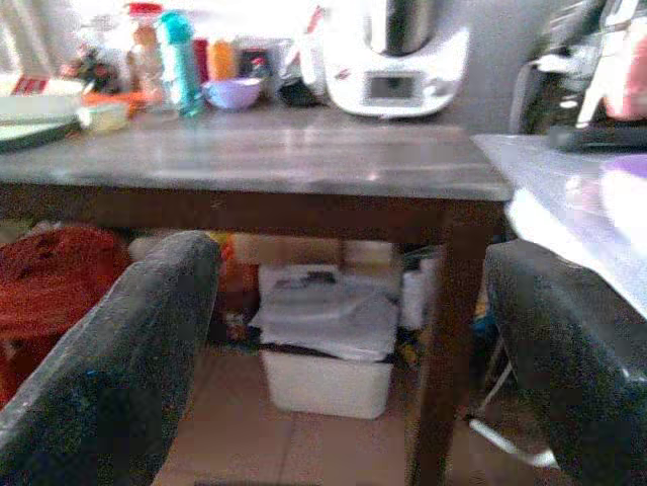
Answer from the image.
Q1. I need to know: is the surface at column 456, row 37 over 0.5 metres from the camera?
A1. yes

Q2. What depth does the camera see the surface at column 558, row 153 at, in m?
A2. 0.60 metres

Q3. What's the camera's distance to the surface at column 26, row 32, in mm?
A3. 1073 millimetres

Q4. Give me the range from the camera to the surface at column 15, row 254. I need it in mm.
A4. 859 millimetres

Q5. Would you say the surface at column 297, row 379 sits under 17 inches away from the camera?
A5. no

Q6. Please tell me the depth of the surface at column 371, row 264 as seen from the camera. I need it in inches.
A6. 42 inches

